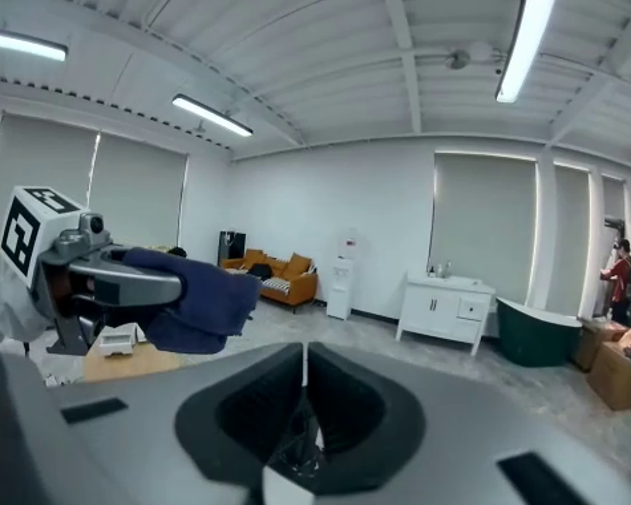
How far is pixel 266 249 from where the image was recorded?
3.689 meters

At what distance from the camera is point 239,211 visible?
395.4cm

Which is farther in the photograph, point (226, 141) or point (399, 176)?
point (226, 141)

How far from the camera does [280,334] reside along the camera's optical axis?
7.199 feet

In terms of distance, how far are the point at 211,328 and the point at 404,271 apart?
2.823 m

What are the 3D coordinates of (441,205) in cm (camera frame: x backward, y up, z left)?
(-242.2, 62.3, -170.2)

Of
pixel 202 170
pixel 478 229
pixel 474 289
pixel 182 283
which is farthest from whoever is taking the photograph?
pixel 202 170

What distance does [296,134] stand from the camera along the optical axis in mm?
2944

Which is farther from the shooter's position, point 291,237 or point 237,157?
point 237,157

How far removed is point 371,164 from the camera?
9.146ft

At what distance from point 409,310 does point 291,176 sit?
2809mm

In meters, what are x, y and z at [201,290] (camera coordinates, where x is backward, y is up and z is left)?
(-0.162, -0.034, 0.101)

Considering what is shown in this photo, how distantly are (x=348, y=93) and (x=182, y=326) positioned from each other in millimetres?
2663

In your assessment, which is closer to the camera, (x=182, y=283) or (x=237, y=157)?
(x=182, y=283)

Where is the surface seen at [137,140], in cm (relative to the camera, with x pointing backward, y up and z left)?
(-238.3, 187.9, 298.5)

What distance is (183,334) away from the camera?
0.508ft

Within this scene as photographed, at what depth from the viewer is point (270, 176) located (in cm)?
359.8

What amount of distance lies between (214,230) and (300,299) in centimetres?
246.4

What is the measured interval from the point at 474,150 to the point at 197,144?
4.666 metres

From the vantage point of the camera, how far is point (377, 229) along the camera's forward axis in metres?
2.792

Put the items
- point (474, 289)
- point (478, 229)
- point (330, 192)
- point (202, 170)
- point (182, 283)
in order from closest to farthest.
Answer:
point (182, 283) → point (474, 289) → point (478, 229) → point (330, 192) → point (202, 170)

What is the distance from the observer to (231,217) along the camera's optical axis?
4.060m

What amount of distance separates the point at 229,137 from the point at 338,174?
2196mm
